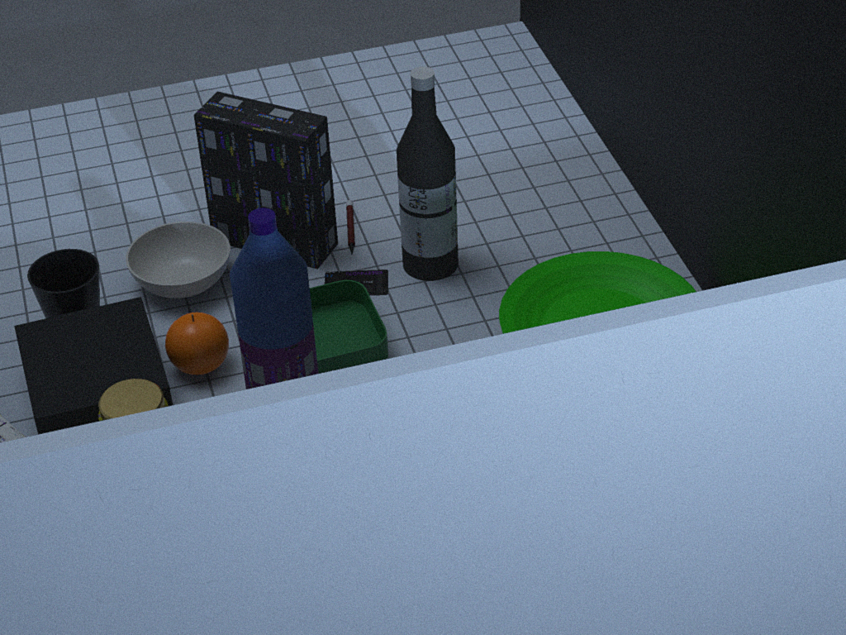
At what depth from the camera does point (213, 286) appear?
2219 millimetres

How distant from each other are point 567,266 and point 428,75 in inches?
13.16

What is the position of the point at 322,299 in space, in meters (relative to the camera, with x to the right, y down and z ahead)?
(-0.132, -0.023, 2.166)

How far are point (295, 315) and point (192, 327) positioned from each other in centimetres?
23.1

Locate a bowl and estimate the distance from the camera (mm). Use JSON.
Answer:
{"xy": [178, 259], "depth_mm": 2255}

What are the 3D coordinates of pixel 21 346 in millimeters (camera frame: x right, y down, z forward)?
(-494, 35, 2031)

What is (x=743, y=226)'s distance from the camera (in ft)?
6.537

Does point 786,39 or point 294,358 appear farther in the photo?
point 294,358

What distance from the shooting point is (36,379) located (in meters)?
1.982

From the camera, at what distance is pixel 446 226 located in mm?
2163

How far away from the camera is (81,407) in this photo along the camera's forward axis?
1.942 metres

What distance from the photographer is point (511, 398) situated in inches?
47.90

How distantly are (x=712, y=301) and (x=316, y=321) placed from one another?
994 millimetres

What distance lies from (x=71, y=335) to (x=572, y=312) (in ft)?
2.097

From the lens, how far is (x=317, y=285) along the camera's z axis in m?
2.212

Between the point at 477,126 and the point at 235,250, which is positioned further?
the point at 477,126

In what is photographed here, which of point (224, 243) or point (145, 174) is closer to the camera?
point (224, 243)

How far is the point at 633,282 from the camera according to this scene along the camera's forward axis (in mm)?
2177
